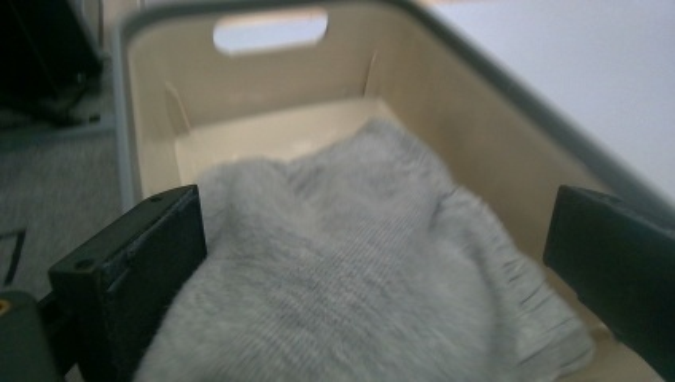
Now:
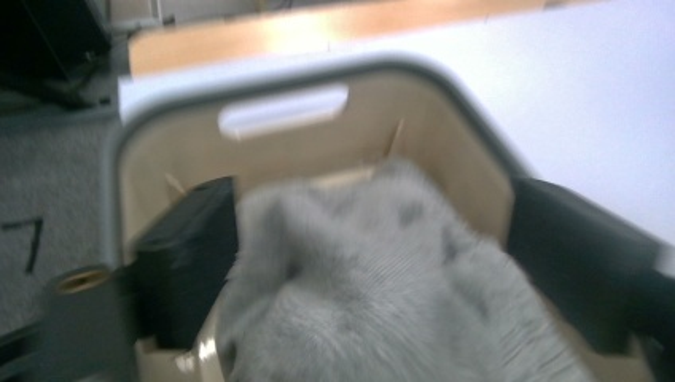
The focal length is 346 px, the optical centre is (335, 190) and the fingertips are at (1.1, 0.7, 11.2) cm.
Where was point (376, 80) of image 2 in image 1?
[352, 5]
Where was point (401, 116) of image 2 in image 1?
[378, 45]
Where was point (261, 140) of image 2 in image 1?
[251, 60]
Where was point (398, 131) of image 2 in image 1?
[375, 60]
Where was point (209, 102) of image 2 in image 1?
[204, 13]
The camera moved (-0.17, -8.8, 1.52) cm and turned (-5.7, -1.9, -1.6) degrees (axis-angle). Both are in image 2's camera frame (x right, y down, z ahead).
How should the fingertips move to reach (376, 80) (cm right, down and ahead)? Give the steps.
Same point in image 1: (352, 5)
Lens distortion: small
Corrected for the turn = (352, 5) rotated by (5.7, 1.9, 1.6) degrees = (371, -42)
Disparity in y = -42 − 80 = -122 px
Pixels from centre = -42 − 190 = -232 px
Depth = (focal length × move down − pixels from centre × move ahead) / disparity = (346 × (-8.8) − (-232) × 1.52) / (-122) = (-3044.8 − (-352.64)) / (-122) = -2692.16 / (-122) = 22.1 cm
Right of the camera = (x − centre x) × depth / focal length = (376 − 335) × 22.1 / 346 = 2.6 cm
Down from the camera = (y − centre y) × depth / focal length = (80 − 190) × 22.1 / 346 = -7.0 cm
From the fingertips = (right, down, depth) − fingertips = (2.6, -7.0, 22.1) − (1.1, 0.7, 11.2) = (1.5, -7.7, 10.9) cm
If I closed now, would that point be between the fingertips? no
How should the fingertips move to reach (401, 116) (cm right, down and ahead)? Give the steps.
Same point in image 1: (378, 45)
Lens distortion: small
Corrected for the turn = (378, 45) rotated by (5.7, 1.9, 1.6) degrees = (397, 3)
Disparity in y = 3 − 116 = -113 px
Pixels from centre = 3 − 190 = -187 px
Depth = (focal length × move down − pixels from centre × move ahead) / disparity = (346 × (-8.8) − (-187) × 1.52) / (-113) = (-3044.8 − (-284.24)) / (-113) = -2760.56 / (-113) = 24.4 cm
Right of the camera = (x − centre x) × depth / focal length = (401 − 335) × 24.4 / 346 = 4.7 cm
Down from the camera = (y − centre y) × depth / focal length = (116 − 190) × 24.4 / 346 = -5.2 cm
From the fingertips = (right, down, depth) − fingertips = (4.7, -5.2, 24.4) − (1.1, 0.7, 11.2) = (3.6, -5.9, 13.2) cm
If I closed now, would that point be between the fingertips? no
